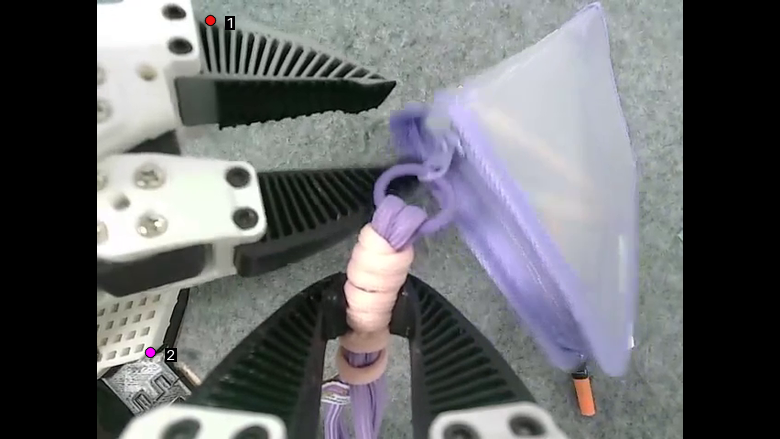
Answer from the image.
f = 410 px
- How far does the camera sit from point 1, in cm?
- 12.1 centimetres
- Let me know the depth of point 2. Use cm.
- 27.2 centimetres
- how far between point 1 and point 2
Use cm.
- 23.6 centimetres
